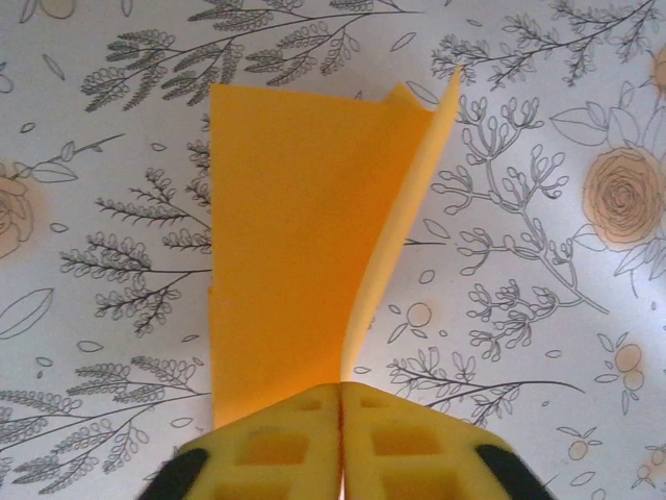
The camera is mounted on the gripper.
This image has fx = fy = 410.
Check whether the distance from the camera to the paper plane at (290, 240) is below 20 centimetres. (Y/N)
Y
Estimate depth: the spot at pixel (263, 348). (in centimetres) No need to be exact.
around 13 centimetres
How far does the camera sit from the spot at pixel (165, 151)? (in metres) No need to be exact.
around 0.13 metres
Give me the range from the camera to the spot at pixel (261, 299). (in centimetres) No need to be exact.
around 13 centimetres
